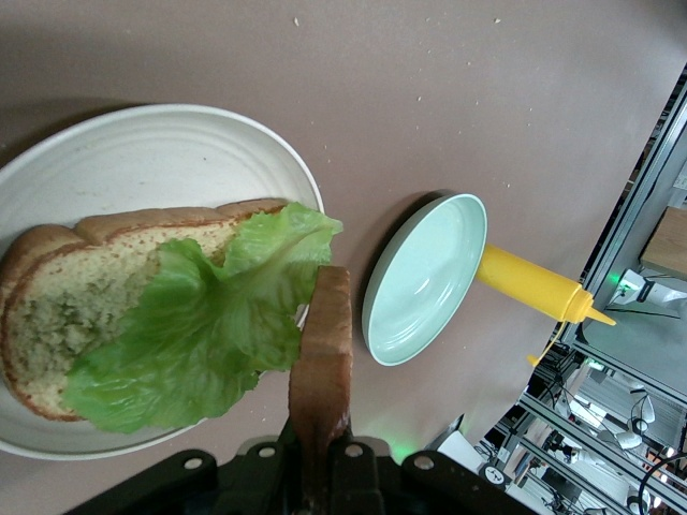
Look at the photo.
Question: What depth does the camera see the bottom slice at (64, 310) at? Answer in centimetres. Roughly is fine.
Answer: That's 19 cm.

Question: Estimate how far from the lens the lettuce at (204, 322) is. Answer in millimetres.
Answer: Estimated at 229 mm.

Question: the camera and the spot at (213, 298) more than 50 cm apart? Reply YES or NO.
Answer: NO.

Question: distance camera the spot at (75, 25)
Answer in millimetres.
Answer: It's roughly 164 mm from the lens.

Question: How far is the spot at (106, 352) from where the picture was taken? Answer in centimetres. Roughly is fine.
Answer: Maybe 20 cm.

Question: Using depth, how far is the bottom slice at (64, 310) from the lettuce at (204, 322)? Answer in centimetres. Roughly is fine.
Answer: Estimated: 7 cm.

